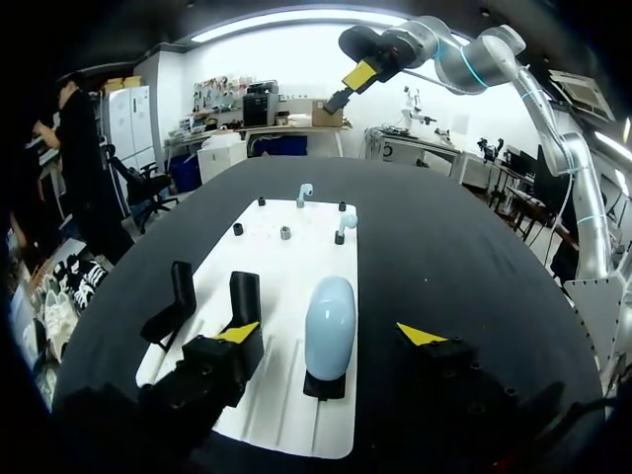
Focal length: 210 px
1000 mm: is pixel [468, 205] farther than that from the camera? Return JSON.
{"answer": false}
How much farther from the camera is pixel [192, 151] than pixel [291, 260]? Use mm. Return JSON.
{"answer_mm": 2390}
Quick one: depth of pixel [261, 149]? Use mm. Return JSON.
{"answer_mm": 2388}
